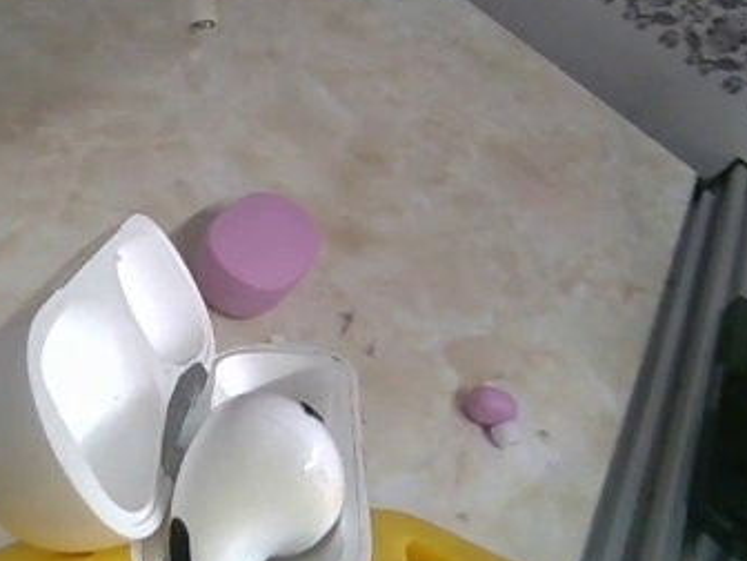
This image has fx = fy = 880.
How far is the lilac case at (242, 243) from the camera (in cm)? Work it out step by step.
Real size: about 4.0 cm
Endpoints: (217, 218), (289, 291)
Size in the image = sqrt((289 - 217)^2 + (291 - 218)^2) = 103 px
Distance = focal length * real size / size in the image = 880 * 4.0 / 103 = 34.2 cm
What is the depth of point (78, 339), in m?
0.082
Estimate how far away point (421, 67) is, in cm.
56.5
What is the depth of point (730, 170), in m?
0.685
